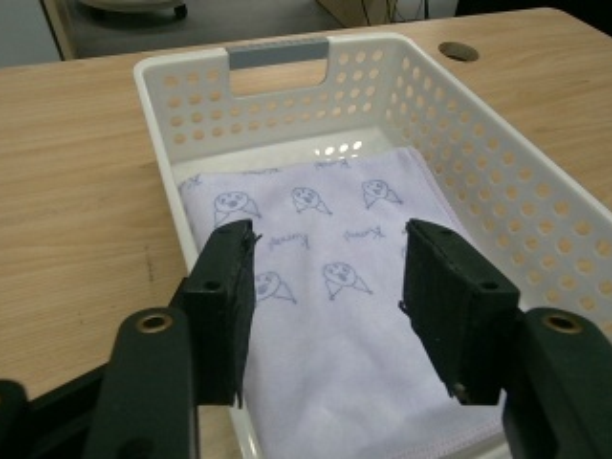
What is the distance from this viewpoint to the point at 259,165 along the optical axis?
1.097 feet

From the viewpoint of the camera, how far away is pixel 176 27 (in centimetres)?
166.6

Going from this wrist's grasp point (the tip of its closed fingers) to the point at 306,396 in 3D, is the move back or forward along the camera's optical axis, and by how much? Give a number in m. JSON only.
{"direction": "forward", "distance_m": 0.073}

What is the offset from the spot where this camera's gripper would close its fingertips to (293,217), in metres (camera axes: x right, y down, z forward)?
(-0.013, -0.010, 0.142)

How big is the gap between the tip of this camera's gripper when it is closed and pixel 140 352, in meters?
0.062

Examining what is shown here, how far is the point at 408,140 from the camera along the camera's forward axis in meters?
0.345

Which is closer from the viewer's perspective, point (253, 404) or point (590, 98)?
point (253, 404)

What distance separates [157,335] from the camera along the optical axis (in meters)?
0.064

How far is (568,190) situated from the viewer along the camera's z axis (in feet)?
0.758

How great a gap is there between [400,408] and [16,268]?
0.243 meters

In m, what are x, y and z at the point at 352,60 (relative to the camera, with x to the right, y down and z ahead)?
(0.037, -0.134, 0.329)

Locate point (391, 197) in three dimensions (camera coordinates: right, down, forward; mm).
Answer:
(58, -22, 286)

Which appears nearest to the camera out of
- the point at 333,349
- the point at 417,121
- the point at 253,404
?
the point at 253,404

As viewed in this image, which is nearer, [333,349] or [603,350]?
[603,350]

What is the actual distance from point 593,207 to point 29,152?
38.8cm

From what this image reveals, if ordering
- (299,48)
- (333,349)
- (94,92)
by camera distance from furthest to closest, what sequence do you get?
(94,92) > (299,48) > (333,349)

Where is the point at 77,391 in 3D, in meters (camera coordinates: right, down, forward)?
(-0.035, 0.025, 0.062)

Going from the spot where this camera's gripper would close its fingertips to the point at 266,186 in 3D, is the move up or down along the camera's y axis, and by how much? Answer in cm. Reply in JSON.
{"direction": "up", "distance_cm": 2.9}

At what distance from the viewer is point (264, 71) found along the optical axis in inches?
17.00

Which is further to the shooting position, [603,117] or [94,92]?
[603,117]

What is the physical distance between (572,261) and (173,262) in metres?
0.239

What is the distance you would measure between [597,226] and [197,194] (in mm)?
219

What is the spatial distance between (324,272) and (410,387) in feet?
0.239

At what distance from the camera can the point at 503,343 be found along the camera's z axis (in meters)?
0.075

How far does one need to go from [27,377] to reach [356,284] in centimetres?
18.4

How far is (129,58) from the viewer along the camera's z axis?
0.424 meters

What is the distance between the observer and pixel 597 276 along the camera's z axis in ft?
0.743
